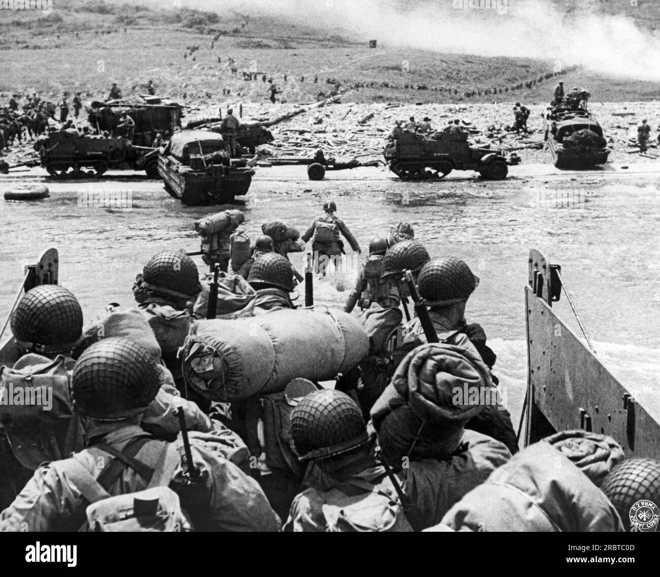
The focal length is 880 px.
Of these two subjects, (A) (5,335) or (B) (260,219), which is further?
(B) (260,219)

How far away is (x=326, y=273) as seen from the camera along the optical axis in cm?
1163

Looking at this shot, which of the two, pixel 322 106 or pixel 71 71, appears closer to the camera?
pixel 322 106

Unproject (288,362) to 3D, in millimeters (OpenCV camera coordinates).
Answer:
(-213, 380, 4512)

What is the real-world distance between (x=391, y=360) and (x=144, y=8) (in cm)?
7857

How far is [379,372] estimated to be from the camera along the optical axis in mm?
5543

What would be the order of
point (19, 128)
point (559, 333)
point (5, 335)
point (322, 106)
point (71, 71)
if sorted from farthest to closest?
point (71, 71) > point (322, 106) > point (19, 128) > point (5, 335) > point (559, 333)

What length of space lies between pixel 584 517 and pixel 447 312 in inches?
96.5

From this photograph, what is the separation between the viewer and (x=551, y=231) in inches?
679

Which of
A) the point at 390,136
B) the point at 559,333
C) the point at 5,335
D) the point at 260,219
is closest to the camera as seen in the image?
the point at 559,333

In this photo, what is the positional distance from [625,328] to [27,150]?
26.4m

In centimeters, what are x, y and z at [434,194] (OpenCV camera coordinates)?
(273, -247, 2297)

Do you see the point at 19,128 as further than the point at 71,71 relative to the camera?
No

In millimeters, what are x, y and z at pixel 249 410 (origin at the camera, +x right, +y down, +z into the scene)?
(-425, 644, 4625)

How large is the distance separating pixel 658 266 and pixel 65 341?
454 inches

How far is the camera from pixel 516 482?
3.08 meters

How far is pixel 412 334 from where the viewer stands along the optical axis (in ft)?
17.4

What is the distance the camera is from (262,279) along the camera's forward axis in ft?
19.8

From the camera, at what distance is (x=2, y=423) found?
4051mm

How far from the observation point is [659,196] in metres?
22.5

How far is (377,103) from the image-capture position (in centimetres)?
4384

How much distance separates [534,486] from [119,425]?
166 cm

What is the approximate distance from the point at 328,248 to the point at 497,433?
6631mm
